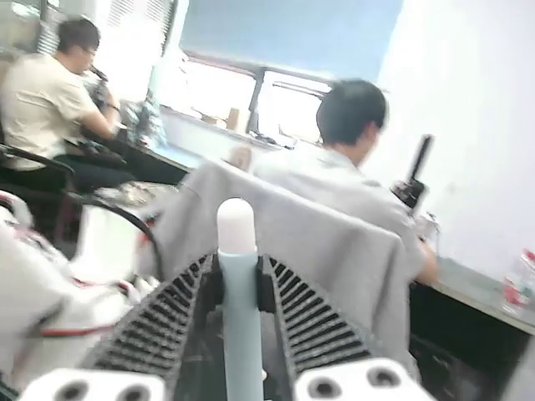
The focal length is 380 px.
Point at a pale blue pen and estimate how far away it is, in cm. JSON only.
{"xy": [240, 335], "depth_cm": 13.2}
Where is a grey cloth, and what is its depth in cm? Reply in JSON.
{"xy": [318, 226], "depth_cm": 76.1}
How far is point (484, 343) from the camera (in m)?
1.51
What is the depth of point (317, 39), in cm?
276.4
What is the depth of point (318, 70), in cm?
276.0
